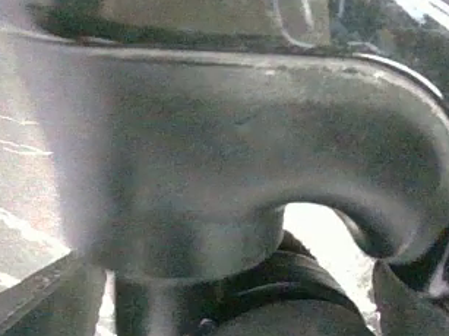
Where along the depth axis is the spot at (28, 231), counting from the camera? Roughly is fine.
34 cm
At what distance from the camera does the spot at (383, 298) appear? Roughly is fine.
14 cm
Of the spot at (406, 332) and the spot at (19, 250), which sits deeper in the scene?
the spot at (19, 250)
The spot at (408, 278) or the spot at (376, 65), farther from camera?
the spot at (408, 278)
Let me know the depth of the spot at (12, 325). Roughly is fine.
9 cm
In the actual world, the spot at (383, 298) is how far from the spot at (12, 325)? Roughly is fine.
9 cm
